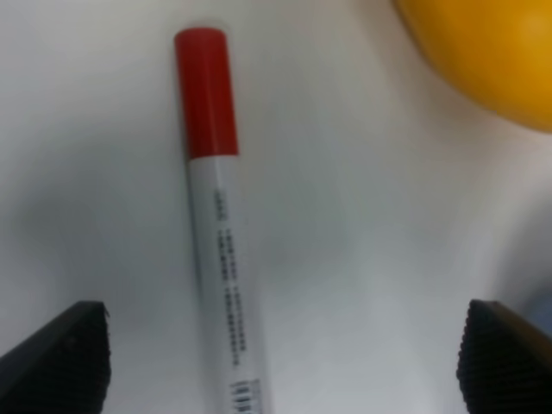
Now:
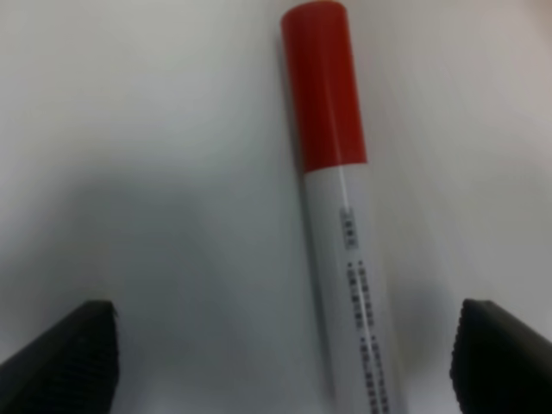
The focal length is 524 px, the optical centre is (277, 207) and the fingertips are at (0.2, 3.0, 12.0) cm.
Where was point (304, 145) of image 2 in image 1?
[190, 138]
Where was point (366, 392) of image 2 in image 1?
[227, 328]
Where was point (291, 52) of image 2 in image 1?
[181, 65]
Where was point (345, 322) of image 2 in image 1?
[214, 275]
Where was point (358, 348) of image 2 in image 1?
[223, 296]
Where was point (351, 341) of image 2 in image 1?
[218, 290]
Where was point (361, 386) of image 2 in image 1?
[224, 324]
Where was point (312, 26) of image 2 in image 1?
[198, 48]
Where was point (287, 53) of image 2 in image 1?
[179, 66]
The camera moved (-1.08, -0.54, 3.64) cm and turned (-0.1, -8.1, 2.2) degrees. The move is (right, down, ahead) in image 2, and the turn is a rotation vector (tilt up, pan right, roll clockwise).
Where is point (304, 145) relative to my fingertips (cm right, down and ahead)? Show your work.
Match in image 1: (190, 138)
Lens distortion: small
With the camera's turn undone = (190, 138) rotated by (0.1, 8.1, -2.2) degrees = (262, 140)
Disparity in x = 262 - 304 = -42 px
Pixels from centre = 262 - 277 = -15 px
Depth = (focal length * move right - pixels from centre * move ahead) / disparity = (524 * (-1.08) - (-15) * 3.64) / (-42) = (-565.92 - (-54.6)) / (-42) = -511.32 / (-42) = 12.2 cm
Right of the camera = (x - centre x) * depth / focal length = (304 - 277) * 12.2 / 524 = 0.6 cm
Down from the camera = (y - centre y) * depth / focal length = (145 - 207) * 12.2 / 524 = -1.4 cm
Offset = (right, down, depth) - fingertips = (0.6, -1.4, 12.2) - (0.2, 3.0, 12.0) = (0.4, -4.4, 0.2) cm
Between the fingers? no
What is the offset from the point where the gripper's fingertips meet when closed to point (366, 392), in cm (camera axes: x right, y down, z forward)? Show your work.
Match in image 1: (227, 328)
Lens distortion: small
With the camera's turn undone = (227, 328) rotated by (0.1, 8.1, -2.2) degrees = (306, 327)
Disparity in y = 327 - 392 = -65 px
Pixels from centre = 327 - 207 = 120 px
Depth = (focal length * move down - pixels from centre * move ahead) / disparity = (524 * (-0.54) - 120 * 3.64) / (-65) = (-282.96 - 436.8) / (-65) = -719.76 / (-65) = 11.1 cm
Right of the camera = (x - centre x) * depth / focal length = (366 - 277) * 11.1 / 524 = 1.9 cm
Down from the camera = (y - centre y) * depth / focal length = (392 - 207) * 11.1 / 524 = 3.9 cm
Offset = (right, down, depth) - fingertips = (1.9, 3.9, 11.1) - (0.2, 3.0, 12.0) = (1.7, 0.9, -0.9) cm
Between the fingers? yes
